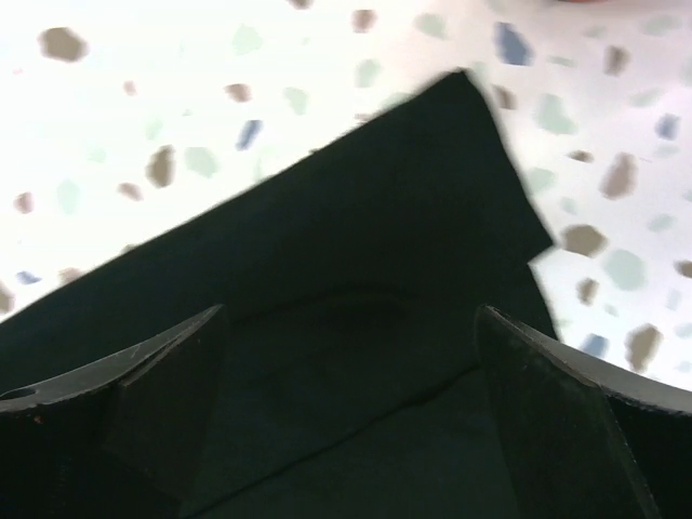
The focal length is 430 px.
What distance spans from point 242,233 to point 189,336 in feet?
0.334

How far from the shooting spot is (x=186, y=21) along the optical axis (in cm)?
19.3

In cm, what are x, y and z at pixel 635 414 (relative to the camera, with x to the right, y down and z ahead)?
(4.3, 2.3, 6.5)

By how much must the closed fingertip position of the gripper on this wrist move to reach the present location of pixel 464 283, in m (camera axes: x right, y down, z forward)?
(0.056, -0.009, 0.064)

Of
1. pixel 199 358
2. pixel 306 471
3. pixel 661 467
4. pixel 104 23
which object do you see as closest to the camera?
pixel 661 467

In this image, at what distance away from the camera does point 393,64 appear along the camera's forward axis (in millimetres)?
196

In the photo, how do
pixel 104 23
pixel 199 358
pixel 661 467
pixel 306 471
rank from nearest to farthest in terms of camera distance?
pixel 661 467, pixel 199 358, pixel 104 23, pixel 306 471

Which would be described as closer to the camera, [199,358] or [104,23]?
[199,358]

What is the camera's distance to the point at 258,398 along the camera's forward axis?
22.3 cm

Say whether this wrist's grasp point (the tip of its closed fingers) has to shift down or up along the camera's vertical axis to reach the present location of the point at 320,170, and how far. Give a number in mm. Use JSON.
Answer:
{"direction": "up", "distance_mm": 64}

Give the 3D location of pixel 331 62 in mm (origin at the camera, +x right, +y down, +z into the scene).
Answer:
(-11, -95, 196)

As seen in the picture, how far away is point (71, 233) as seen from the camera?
0.210 metres

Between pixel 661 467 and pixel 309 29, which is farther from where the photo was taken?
pixel 309 29

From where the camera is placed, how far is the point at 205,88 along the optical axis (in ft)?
0.651

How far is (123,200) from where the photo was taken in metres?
0.207

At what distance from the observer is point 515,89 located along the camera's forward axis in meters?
0.198

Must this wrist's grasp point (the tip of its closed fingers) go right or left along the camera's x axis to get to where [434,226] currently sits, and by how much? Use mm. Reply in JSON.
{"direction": "right", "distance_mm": 40}

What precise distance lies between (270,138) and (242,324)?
93 millimetres

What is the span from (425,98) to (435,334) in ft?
0.378

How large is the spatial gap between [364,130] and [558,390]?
0.149 metres

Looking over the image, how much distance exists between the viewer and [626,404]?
0.067 m

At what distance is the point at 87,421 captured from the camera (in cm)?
7.2

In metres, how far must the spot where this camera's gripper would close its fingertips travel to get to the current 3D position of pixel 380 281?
0.067

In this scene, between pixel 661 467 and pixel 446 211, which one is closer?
pixel 661 467

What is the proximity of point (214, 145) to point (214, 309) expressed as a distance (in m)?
0.099

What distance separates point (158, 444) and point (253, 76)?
0.164 metres

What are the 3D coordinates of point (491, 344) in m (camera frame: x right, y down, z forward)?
(0.043, 0.025, 0.134)
